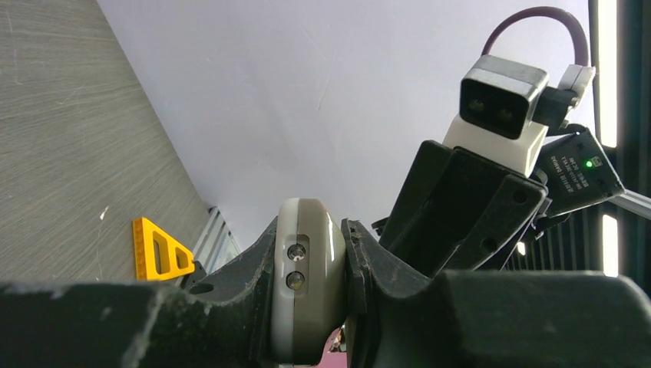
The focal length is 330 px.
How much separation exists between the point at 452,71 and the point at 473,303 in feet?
2.582

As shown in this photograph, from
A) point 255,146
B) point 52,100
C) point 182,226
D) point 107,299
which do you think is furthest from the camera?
point 255,146

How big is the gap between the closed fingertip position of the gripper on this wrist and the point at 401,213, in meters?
0.084

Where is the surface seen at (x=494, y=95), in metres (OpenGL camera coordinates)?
(0.098, 0.052, -0.192)

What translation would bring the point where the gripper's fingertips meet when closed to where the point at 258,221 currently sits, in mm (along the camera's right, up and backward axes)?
(-161, -71, -657)

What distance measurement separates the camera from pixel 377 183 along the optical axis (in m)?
0.802

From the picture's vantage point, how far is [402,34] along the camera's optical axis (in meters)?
0.690

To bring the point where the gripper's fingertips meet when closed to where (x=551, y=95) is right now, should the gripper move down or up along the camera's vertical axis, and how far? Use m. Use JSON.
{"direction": "up", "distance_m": 0.068}

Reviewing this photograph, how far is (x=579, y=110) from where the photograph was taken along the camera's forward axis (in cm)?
78.3

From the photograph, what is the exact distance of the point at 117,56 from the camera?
58.7cm

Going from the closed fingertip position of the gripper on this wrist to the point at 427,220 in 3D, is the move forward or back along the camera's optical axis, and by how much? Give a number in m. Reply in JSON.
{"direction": "forward", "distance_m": 0.074}

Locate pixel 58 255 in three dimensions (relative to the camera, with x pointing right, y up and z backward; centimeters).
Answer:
(-27.3, -7.3, -33.5)

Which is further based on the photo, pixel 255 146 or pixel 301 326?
pixel 255 146

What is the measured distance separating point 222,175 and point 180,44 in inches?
11.10

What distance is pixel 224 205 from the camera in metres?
0.782

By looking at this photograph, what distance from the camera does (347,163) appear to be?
0.776 metres

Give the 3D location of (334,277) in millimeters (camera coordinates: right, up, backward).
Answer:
(2, -27, -95)

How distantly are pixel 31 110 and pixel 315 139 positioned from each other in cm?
49.1

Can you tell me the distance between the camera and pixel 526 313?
32mm

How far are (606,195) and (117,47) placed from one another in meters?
0.729

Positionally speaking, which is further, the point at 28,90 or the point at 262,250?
the point at 28,90

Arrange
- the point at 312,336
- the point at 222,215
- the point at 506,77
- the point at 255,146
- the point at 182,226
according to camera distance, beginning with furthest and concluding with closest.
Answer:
the point at 222,215 > the point at 255,146 > the point at 182,226 > the point at 506,77 > the point at 312,336

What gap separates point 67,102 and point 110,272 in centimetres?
22.8

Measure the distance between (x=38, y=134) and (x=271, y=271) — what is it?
0.417 metres

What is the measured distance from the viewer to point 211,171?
0.747 metres

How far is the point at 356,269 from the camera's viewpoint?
0.090 m

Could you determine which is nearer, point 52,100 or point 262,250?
point 262,250
